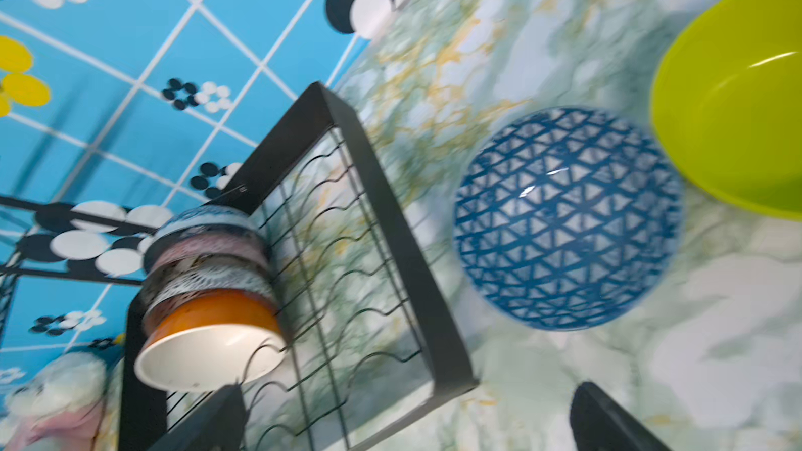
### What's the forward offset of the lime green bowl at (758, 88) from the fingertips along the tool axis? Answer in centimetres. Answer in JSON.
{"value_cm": 14.0}

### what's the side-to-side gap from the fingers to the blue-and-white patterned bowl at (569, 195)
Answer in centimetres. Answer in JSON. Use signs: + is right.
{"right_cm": 10.9}

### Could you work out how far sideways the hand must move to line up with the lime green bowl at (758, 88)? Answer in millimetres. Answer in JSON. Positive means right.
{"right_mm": 204}

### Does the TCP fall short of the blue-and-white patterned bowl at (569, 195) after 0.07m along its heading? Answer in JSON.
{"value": true}

